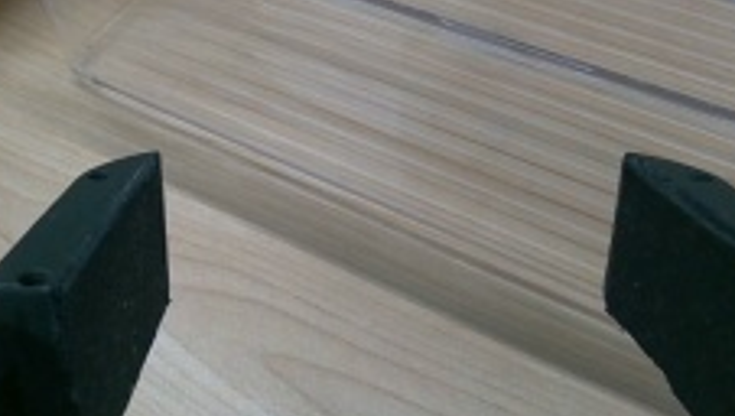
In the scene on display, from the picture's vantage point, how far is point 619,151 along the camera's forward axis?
0.715 feet

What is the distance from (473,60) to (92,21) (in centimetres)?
14.0

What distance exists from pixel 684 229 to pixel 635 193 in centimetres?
1.1

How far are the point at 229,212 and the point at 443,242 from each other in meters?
0.062

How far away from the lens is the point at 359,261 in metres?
0.196

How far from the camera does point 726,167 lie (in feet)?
0.703

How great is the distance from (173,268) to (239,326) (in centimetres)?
2.6

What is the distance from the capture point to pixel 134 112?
0.227 metres

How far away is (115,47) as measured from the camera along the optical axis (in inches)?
9.61

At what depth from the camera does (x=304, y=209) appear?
205 mm

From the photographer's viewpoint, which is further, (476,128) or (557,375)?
(476,128)

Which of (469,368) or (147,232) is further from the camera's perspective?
(469,368)

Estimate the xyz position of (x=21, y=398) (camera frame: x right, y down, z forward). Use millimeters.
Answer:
(-34, 19, 70)

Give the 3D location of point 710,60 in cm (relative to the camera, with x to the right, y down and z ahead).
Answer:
(11.5, -5.0, 24.0)

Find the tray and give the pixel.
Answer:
(453, 40)

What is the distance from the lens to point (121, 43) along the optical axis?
0.245 m

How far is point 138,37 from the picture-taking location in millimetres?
247

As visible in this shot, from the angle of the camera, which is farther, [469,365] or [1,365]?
[469,365]
